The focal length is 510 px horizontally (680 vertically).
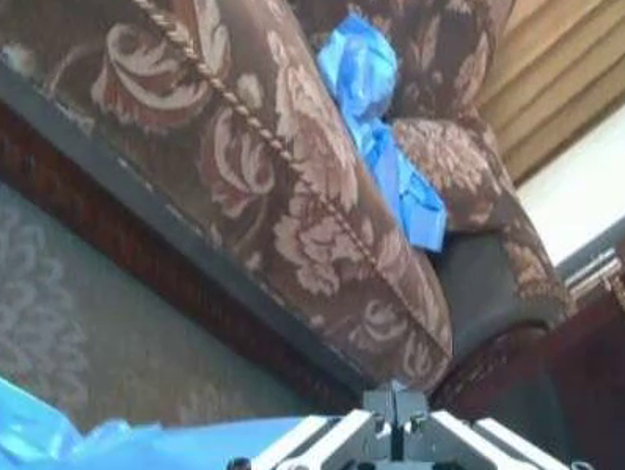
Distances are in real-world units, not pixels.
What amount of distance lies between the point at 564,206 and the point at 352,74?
177.4 cm

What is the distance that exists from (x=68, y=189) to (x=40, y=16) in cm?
26.1

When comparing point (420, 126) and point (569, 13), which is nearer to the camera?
point (420, 126)

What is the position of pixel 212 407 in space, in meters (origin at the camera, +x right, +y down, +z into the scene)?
(-0.210, 0.278, 1.124)

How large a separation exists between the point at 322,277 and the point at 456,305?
521 millimetres

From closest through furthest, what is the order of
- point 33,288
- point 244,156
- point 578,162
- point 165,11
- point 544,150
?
point 165,11 < point 244,156 < point 33,288 < point 578,162 < point 544,150

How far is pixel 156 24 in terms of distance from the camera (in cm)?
66.7

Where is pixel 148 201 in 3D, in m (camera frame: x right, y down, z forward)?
(-0.271, -0.042, 0.888)

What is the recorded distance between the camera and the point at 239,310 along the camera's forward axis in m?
1.076

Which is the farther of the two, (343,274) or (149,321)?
(149,321)

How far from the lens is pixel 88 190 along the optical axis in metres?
0.853

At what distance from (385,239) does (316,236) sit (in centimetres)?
18.9

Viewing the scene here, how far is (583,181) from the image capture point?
247.0 cm

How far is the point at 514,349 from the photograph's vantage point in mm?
1336

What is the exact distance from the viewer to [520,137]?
3108 millimetres

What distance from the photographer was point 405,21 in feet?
4.729

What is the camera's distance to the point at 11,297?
2.771 feet

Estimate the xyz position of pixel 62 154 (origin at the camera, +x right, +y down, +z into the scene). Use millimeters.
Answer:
(-377, -92, 817)

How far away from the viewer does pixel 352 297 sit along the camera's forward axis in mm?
1006

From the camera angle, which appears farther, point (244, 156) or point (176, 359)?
point (176, 359)

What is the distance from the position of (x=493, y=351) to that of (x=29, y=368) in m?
1.053

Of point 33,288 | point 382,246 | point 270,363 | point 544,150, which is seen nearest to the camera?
point 33,288

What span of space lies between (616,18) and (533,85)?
0.512m
